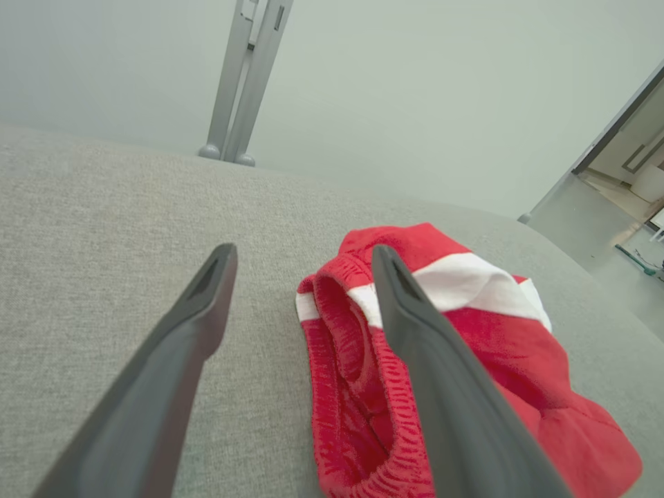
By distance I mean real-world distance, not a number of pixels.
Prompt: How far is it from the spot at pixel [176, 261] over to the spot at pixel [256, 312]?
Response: 6.1 centimetres

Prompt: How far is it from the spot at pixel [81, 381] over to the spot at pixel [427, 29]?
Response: 72.2 centimetres

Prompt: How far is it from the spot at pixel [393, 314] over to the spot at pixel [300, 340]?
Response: 12.9 centimetres

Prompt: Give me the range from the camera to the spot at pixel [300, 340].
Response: 20.5 centimetres

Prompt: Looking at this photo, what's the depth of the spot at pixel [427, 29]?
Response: 61.6 centimetres

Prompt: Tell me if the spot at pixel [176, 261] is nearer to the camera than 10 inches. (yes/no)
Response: Yes

